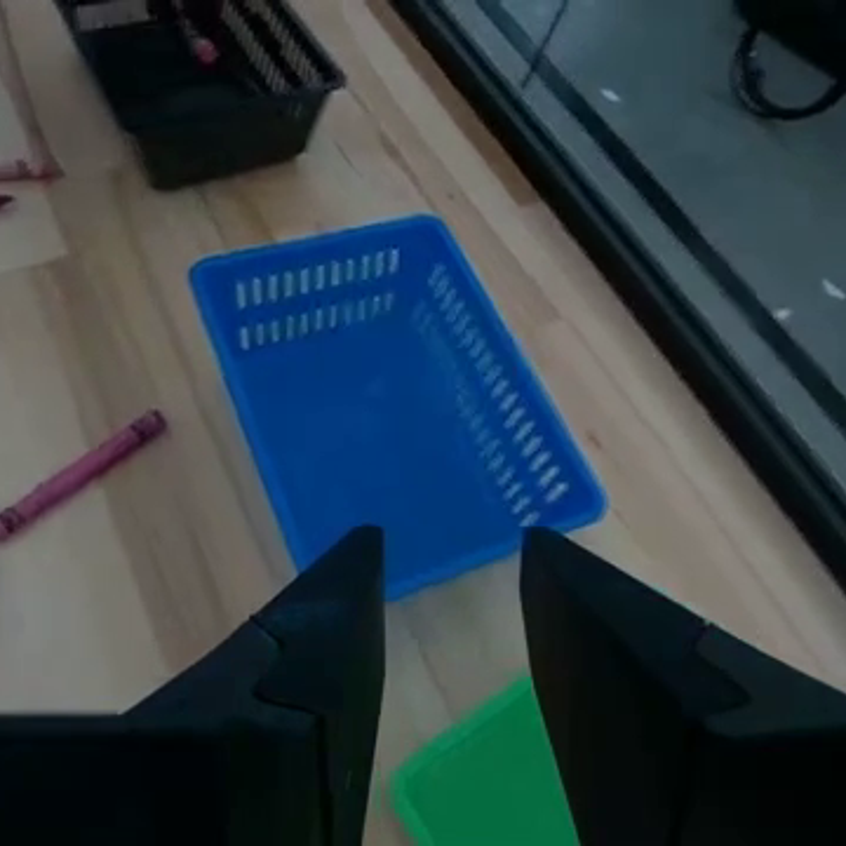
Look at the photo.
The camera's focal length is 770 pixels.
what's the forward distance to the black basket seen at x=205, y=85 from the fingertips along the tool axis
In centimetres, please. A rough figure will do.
Around 38 cm
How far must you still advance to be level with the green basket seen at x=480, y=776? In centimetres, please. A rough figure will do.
Around 11 cm
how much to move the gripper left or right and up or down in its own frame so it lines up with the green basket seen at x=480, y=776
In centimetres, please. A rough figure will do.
Right: 2 cm, down: 15 cm
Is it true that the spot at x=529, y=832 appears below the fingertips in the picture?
Yes
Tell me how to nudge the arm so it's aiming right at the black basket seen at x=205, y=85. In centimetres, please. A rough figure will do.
Left: 12 cm, up: 9 cm
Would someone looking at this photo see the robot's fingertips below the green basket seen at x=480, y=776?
No
